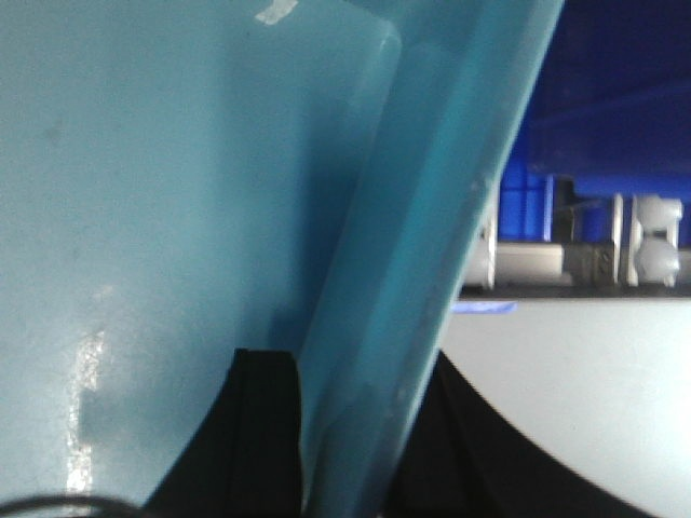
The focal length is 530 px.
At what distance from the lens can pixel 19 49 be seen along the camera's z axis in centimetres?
15.0

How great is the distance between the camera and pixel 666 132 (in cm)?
23.7

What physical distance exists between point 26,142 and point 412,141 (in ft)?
0.36

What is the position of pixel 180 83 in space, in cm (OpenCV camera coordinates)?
(-4.8, -4.5, 15.6)

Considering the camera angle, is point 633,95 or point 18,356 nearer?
point 18,356

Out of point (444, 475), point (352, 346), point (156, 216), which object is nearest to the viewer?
point (444, 475)

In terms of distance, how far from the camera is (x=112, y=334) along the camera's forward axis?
162 mm

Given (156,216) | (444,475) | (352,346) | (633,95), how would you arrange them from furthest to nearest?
(633,95), (156,216), (352,346), (444,475)

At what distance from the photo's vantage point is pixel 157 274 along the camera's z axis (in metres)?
0.16

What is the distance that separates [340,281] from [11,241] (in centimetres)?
9.7

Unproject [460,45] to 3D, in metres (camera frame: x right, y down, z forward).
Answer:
(0.026, -0.043, 0.119)

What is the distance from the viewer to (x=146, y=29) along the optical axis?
0.509 ft

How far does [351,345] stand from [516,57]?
69mm

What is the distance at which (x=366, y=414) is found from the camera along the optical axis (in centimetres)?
8.9

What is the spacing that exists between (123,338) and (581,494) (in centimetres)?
13.7

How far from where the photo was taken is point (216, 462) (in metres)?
0.07

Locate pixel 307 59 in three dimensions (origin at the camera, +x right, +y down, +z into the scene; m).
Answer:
(-0.011, -0.055, 0.163)

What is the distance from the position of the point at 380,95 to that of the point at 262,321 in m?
0.08

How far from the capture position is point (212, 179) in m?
0.15

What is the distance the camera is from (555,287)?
412 millimetres

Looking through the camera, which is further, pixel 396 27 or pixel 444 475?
pixel 396 27

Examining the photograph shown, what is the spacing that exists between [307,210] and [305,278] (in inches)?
0.91

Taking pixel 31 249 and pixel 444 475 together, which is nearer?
pixel 444 475
